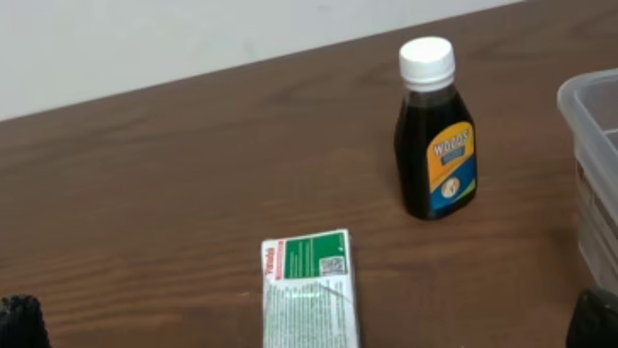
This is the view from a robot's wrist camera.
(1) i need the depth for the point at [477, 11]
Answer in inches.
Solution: Close to 24 in.
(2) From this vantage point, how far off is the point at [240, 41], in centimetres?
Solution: Approximately 60 cm.
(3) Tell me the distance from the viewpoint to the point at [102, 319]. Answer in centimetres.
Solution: Depth: 35 cm.
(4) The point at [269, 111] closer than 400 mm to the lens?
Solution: no
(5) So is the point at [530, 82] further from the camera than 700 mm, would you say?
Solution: no
